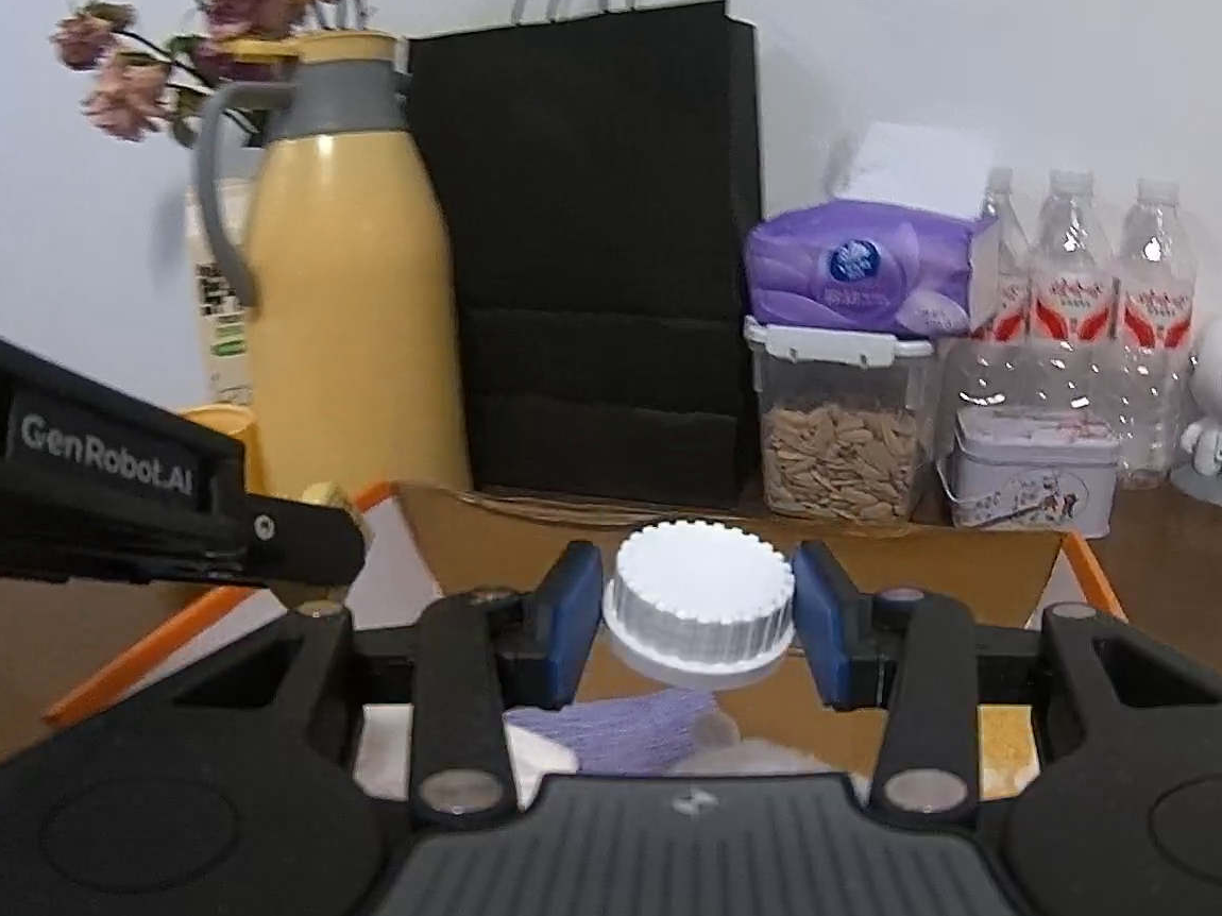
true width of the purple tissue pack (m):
0.076
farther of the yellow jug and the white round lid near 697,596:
yellow jug
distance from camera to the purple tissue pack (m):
0.447
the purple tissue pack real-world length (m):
0.152
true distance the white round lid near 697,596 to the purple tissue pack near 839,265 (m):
0.344
